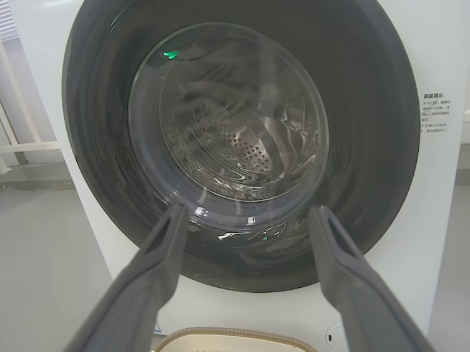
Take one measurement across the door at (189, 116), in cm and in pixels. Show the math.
Actual size ≈ 46.4 cm
Edge pixels: (64, 116), (419, 116)
Size in pixels = 419 - 64 = 355 px
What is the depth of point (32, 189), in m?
1.76
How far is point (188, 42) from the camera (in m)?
0.39
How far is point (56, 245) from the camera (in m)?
1.17
